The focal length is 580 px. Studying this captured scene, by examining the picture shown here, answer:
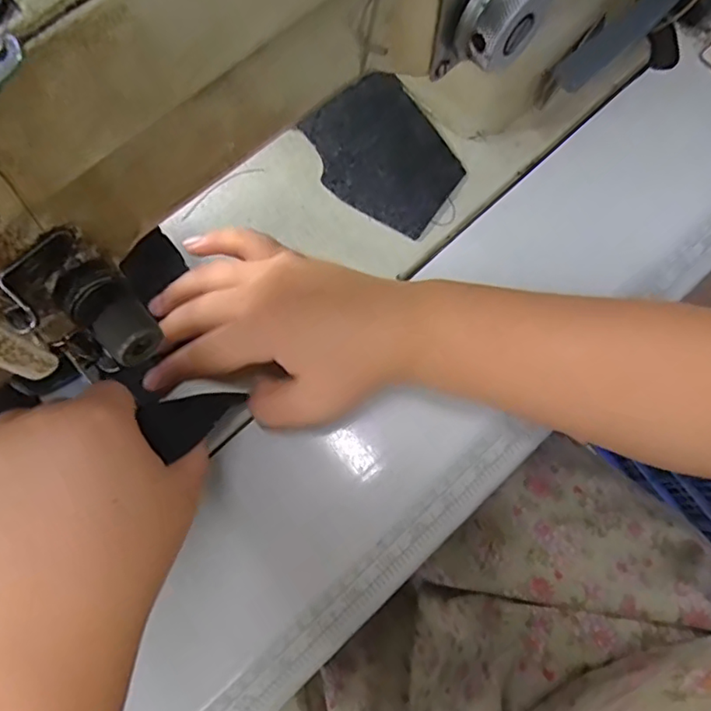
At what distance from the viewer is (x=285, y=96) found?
8.67 inches

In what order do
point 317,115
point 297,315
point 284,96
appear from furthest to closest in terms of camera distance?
1. point 317,115
2. point 297,315
3. point 284,96

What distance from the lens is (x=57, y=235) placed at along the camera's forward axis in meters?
0.191

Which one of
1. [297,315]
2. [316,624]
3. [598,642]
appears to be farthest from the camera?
[598,642]

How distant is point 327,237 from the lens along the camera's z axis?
1.169ft

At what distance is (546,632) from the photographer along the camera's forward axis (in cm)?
42.8

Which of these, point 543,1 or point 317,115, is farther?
point 317,115

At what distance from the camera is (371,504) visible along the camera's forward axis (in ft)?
1.054

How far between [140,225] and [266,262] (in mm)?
95

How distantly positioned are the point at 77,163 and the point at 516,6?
0.540ft

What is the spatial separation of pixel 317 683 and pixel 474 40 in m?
0.483

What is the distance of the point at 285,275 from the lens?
0.293 metres

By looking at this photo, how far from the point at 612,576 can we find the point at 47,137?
44.2cm

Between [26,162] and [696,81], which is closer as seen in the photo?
[26,162]

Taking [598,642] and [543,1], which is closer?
[543,1]

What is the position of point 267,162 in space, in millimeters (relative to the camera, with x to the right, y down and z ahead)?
(-56, -122, 370)

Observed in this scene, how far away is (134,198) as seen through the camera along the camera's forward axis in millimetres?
205

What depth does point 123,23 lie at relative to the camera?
0.140 meters

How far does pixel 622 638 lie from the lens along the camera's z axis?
416mm

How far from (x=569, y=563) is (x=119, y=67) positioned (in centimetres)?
42.6

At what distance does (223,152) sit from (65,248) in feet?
0.217

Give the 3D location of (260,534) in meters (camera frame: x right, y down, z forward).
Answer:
(-0.051, 0.096, 0.313)

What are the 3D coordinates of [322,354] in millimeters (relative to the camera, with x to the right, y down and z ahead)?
(-16, -1, 284)
